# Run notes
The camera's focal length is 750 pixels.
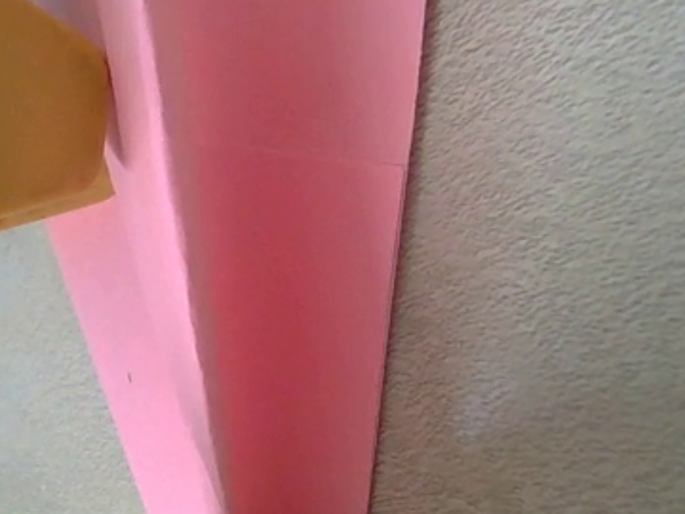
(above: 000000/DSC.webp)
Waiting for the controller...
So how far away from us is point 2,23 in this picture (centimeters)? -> 6.7cm.
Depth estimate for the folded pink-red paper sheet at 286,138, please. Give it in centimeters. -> 8.8cm.
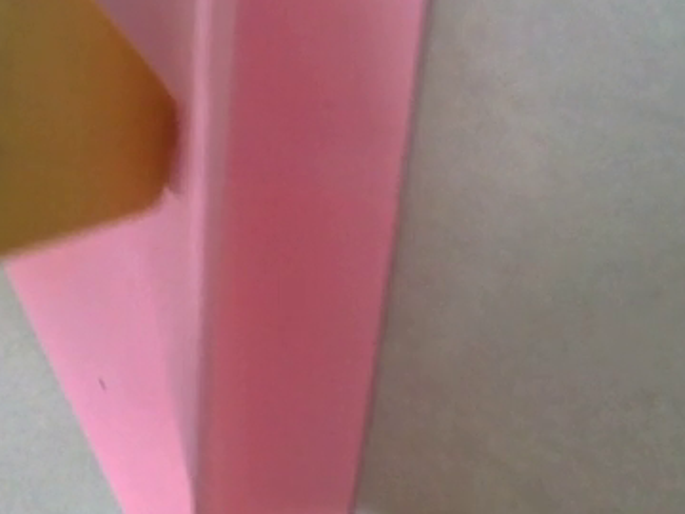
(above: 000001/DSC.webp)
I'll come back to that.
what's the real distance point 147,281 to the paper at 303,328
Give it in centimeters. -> 3.1cm.
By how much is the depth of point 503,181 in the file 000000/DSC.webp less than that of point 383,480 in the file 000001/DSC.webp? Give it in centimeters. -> 3.3cm.
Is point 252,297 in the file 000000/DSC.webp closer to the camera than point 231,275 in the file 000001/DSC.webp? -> Yep.
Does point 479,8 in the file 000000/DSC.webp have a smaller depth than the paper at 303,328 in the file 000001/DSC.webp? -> Yep.
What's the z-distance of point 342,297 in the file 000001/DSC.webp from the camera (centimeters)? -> 11.0cm.
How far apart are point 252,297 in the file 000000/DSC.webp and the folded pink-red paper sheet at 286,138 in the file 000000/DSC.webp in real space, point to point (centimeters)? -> 1.9cm.
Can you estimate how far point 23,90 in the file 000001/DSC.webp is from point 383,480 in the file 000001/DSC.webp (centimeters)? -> 7.2cm.
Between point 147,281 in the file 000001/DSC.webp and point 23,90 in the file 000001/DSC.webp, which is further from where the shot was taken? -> Point 147,281 in the file 000001/DSC.webp.
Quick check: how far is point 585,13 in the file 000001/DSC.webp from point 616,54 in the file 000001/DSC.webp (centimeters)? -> 0.6cm.
